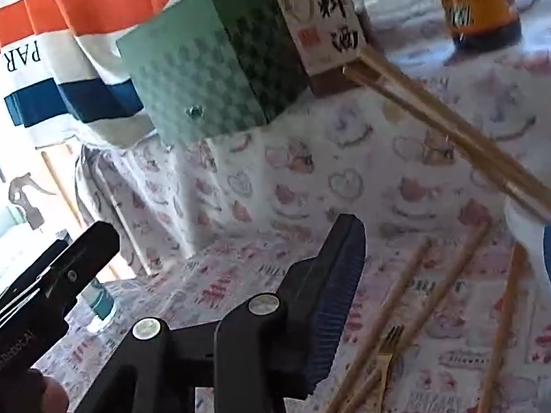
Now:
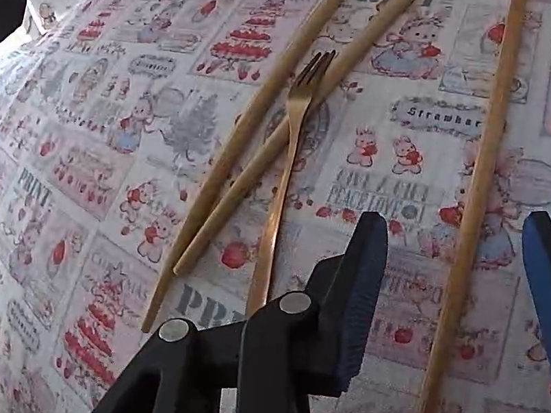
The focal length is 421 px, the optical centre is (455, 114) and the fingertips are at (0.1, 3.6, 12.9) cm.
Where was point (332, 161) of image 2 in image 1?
[407, 388]
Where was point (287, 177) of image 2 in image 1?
[382, 397]
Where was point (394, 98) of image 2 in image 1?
[440, 352]
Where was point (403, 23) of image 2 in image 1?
[443, 304]
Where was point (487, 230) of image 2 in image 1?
out of view
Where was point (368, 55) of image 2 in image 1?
[423, 327]
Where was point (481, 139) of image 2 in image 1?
[488, 370]
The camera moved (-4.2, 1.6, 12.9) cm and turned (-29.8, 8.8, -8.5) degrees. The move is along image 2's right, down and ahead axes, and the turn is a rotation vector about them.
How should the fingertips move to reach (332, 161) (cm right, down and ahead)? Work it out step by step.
In image 1: (407, 388)
Lens distortion: too large to triangulate
Estimated depth ≈ 15.0 cm
Right of the camera = (x − centre x) × depth / focal length = (332 − 455) × 15.0 / 421 = -4.4 cm
Down from the camera = (y − centre y) × depth / focal length = (161 − 114) × 15.0 / 421 = 1.7 cm
Offset = (right, down, depth) − fingertips = (-4.4, 1.7, 15.0) − (0.1, 3.6, 12.9) = (-4.5, -1.9, 2.1) cm
If I closed now, would that point be between the fingertips? no
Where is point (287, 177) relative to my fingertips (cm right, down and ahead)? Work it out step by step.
In image 1: (382, 397)
Lens distortion: too large to triangulate
Estimated depth ≈ 14.5 cm
Right of the camera ≈ -6.2 cm
Down from the camera ≈ 2.3 cm
Offset = (right, down, depth) − fingertips = (-6.2, 2.3, 14.5) − (0.1, 3.6, 12.9) = (-6.3, -1.3, 1.6) cm
If I closed now, would that point be between the fingertips? no
